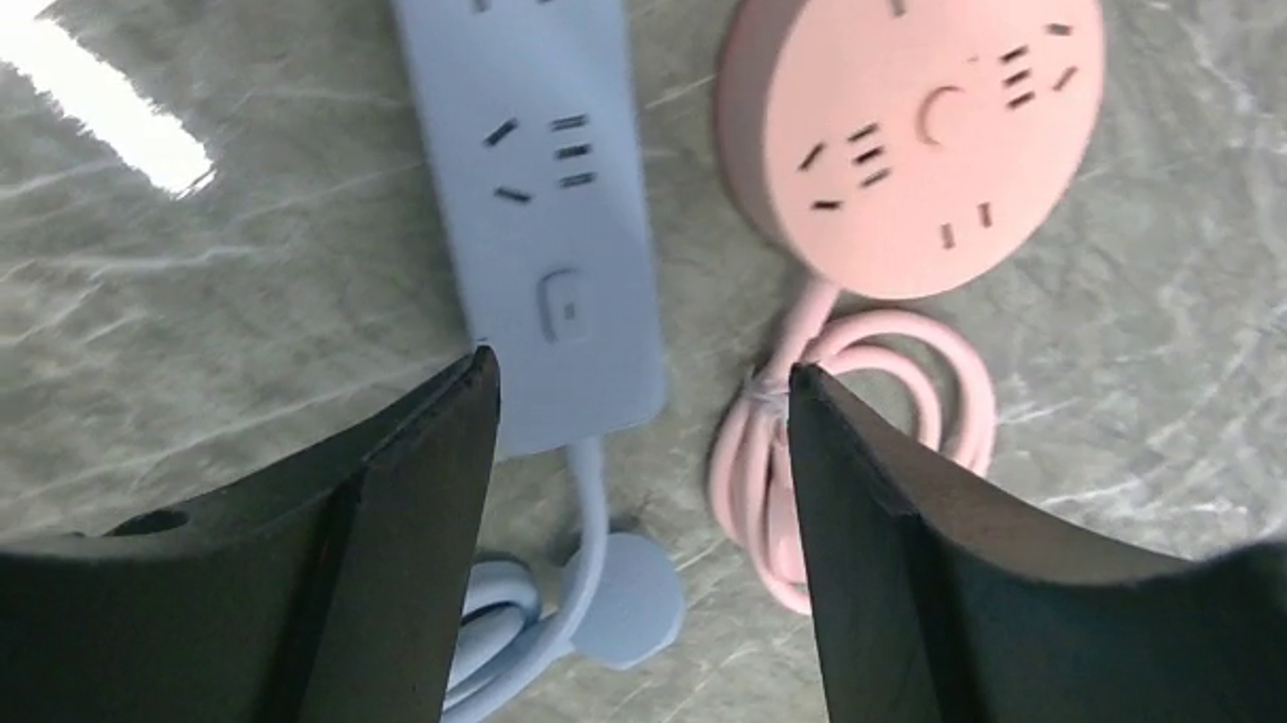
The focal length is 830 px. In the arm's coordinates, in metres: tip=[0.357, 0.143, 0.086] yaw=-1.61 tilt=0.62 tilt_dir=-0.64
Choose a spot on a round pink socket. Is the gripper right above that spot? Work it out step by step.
Round pink socket: at (912, 77)
Spot straight below the gripper: (572, 282)
Gap right in the image ≈ 0.084 m
Gap up in the image ≈ 0.043 m
Image right, in the arm's axes = (cos(yaw), sin(yaw)) = (cos(-1.61), sin(-1.61)) = (-0.039, -0.999)
Image up, in the arm's axes = (-sin(yaw), cos(yaw)) = (0.999, -0.039)
Move = gap right × image right + gap up × image up = 0.084 × (-0.039, -0.999) + 0.043 × (0.999, -0.039) = (0.040, -0.086) m
Target = tip + move = (0.357, 0.143) + (0.040, -0.086) = (0.397, 0.057) m
Length of the move = √(0.040² + (-0.086)²) = 0.095 m
Lined up (within 0.02 m)? 0.095 ≥ 0.02, so no
